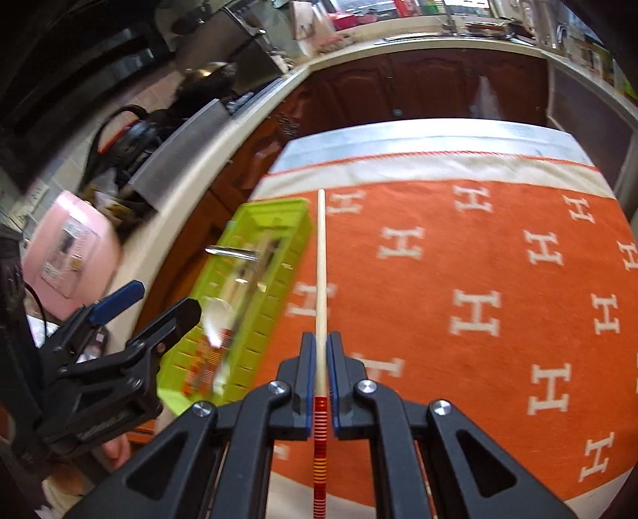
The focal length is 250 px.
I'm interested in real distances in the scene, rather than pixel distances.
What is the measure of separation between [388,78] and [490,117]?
472 mm

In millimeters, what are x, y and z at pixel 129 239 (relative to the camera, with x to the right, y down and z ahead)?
(-421, -78, 417)

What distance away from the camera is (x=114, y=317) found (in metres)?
0.15

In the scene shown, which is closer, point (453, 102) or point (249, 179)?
point (249, 179)

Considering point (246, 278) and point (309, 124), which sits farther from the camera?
point (309, 124)

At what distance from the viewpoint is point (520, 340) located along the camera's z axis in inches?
6.20

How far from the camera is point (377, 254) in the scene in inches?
10.45

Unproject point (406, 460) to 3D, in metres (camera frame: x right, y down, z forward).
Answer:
(0.022, 0.047, 0.045)

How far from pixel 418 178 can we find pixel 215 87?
761 millimetres

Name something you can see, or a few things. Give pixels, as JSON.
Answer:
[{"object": "wooden chopstick", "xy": [320, 260]}, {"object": "pink appliance", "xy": [72, 248]}]

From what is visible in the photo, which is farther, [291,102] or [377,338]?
[291,102]

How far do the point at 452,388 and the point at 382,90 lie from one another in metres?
1.11

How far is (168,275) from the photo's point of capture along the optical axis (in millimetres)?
389

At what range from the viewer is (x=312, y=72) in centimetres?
80.0

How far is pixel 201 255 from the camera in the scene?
0.47m

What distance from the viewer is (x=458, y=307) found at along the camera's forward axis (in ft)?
0.66

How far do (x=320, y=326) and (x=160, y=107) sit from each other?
1.21 metres

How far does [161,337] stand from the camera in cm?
10.9
